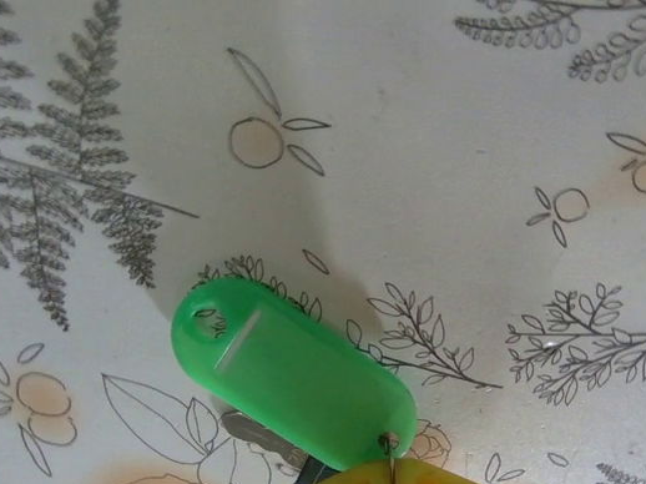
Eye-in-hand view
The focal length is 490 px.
[request] Range to the green tag?
Options: 15.2 centimetres | 8.8 centimetres | 26.4 centimetres | 45.8 centimetres
[reply] 8.8 centimetres
[request] Set the gripper width for the green tag: how wide is it?
Options: 0.5 centimetres | 2.2 centimetres | 4.6 centimetres | 1.1 centimetres
[reply] 2.2 centimetres
[request] What size is the green tag along its longest edge?
Options: 10.8 centimetres | 23.5 centimetres | 5.0 centimetres | 2.3 centimetres
[reply] 5.0 centimetres
